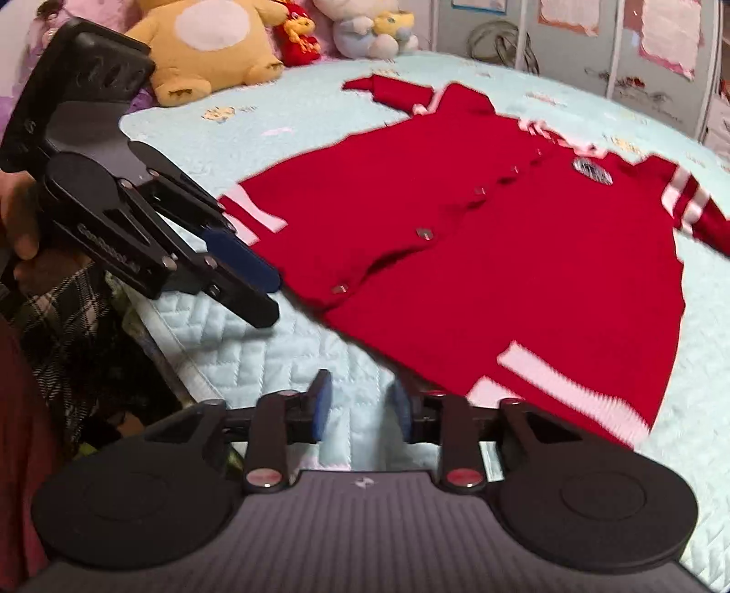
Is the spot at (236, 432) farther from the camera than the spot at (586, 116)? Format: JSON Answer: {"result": false}
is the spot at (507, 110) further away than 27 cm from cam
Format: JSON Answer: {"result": true}
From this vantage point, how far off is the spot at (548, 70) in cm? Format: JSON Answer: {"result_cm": 172.9}
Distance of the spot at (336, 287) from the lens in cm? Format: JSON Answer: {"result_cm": 21.2}
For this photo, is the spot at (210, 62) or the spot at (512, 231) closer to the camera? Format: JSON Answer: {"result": "spot at (512, 231)"}
